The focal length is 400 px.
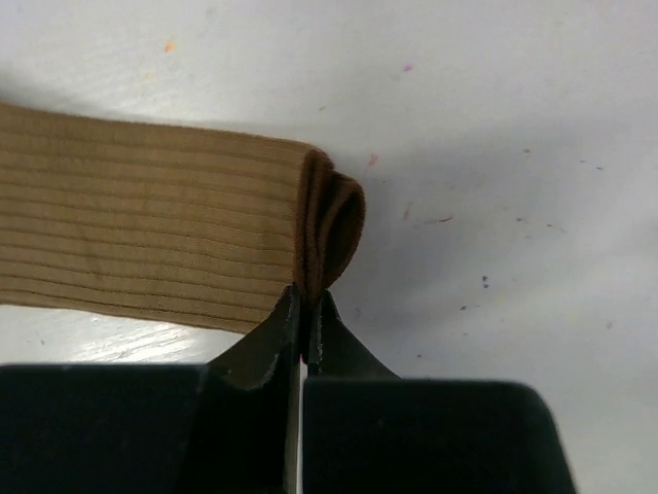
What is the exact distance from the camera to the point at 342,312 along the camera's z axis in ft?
0.603

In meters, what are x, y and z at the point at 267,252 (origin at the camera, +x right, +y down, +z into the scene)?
(-0.024, 0.001, 0.165)

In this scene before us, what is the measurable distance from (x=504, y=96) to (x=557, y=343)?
125 mm

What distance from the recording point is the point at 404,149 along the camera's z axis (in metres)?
0.176

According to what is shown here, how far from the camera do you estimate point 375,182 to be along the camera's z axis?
0.177 m

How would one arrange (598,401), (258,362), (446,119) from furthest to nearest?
1. (598,401)
2. (446,119)
3. (258,362)

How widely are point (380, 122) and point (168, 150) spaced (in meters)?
0.089

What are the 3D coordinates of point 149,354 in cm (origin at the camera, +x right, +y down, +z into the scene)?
(-7.7, 4.6, 17.4)

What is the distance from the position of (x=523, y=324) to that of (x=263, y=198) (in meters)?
0.141

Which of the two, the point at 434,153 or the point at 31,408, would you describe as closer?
the point at 31,408

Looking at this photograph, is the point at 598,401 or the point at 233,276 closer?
the point at 233,276

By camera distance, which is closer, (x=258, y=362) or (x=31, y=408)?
(x=31, y=408)

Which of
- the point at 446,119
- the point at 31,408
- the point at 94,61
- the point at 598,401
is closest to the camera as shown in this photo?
the point at 31,408

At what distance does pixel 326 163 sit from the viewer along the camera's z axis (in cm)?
16.7

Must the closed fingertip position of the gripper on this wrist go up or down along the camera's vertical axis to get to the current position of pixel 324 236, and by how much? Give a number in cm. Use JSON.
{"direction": "up", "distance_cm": 2.3}

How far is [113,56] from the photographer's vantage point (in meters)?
0.154

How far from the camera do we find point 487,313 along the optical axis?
0.639 feet

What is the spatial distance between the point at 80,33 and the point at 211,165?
6.8 centimetres

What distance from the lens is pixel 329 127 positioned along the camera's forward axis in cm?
17.0

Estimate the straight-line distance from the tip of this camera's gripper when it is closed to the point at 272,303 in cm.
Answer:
2.5

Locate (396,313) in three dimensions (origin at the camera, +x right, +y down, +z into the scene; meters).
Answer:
(0.032, 0.030, 0.188)

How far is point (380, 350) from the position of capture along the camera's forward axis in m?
0.189

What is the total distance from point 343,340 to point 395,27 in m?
0.138

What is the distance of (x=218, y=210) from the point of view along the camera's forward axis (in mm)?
162

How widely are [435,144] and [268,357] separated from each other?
0.431ft

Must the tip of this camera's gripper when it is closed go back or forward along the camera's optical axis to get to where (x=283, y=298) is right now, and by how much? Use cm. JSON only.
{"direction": "back", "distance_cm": 1.9}

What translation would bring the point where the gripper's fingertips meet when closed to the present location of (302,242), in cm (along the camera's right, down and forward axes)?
(-0.3, -2.0, 0.1)
